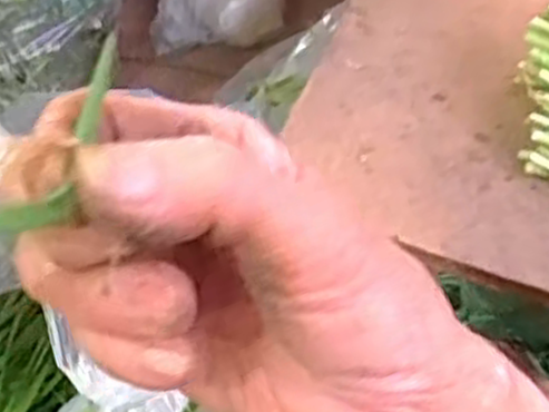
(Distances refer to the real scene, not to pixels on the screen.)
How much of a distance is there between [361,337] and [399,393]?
0.023 meters

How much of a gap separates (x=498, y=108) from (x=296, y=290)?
0.470 metres

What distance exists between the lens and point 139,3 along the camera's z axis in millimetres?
1373

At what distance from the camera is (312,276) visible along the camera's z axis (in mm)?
184

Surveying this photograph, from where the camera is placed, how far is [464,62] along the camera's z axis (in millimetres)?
652

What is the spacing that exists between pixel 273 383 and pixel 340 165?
36.4 centimetres

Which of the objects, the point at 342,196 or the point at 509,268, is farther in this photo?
the point at 509,268

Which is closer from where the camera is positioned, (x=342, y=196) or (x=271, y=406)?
(x=342, y=196)

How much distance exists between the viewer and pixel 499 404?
0.224 meters

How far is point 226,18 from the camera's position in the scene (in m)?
1.222

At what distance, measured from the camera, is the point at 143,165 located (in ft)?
0.546

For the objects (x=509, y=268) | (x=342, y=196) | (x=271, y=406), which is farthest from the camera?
(x=509, y=268)

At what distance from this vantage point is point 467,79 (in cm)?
64.0

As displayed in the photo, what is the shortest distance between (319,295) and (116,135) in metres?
0.057

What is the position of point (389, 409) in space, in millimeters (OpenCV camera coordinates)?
(26, 47, 211)

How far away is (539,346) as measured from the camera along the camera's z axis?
0.699 m

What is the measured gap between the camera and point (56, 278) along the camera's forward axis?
0.630 feet

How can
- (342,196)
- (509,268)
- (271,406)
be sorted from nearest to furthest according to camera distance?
(342,196), (271,406), (509,268)

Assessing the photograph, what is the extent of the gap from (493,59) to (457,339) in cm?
47.8

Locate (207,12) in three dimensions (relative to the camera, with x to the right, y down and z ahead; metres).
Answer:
(-0.093, -0.264, 1.221)

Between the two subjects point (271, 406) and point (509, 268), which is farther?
point (509, 268)

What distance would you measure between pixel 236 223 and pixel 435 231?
390mm

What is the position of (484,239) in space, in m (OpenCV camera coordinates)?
(0.123, 0.020, 0.550)
